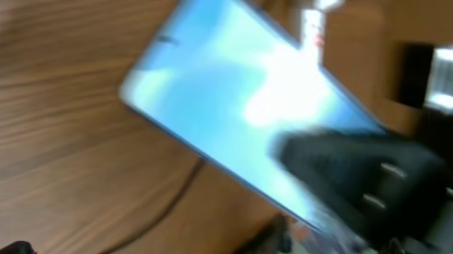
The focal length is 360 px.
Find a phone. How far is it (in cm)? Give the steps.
Pixel: (224, 84)
Edge pixels: (218, 165), (300, 50)
Size in pixels = sqrt((300 - 218)^2 + (165 - 50)^2) = 141 px
True size ≈ 7.4 cm
Distance from the camera = focal length * true size / size in pixels = 360 * 7.4 / 141 = 18.9 cm
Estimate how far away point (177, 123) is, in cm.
18.0
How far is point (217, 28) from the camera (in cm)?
16.7
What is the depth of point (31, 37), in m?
0.282
